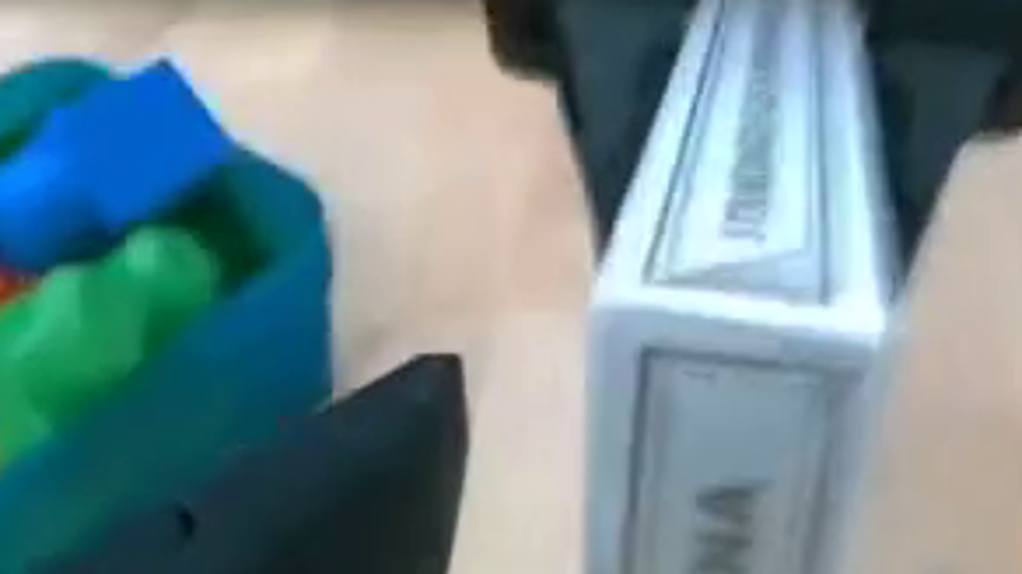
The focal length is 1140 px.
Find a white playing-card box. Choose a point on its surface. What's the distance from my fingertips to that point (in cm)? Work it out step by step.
Where the fingertips would meet: at (782, 388), depth ≈ 11.0 cm
White playing-card box: at (733, 302), depth ≈ 7.5 cm
Ahead = object depth - fingertip depth = 7.5 - 11.0 = -3.5 cm
Right of the fingertips ≈ -0.6 cm
Down from the fingertips ≈ -1.2 cm
Distance = √(ahead² + right² + down²) = √((-3.5)² + (-0.6)² + (-1.2)²) = 3.7 cm
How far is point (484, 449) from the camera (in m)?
0.31
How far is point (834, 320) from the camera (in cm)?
7.3
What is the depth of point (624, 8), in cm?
13.9
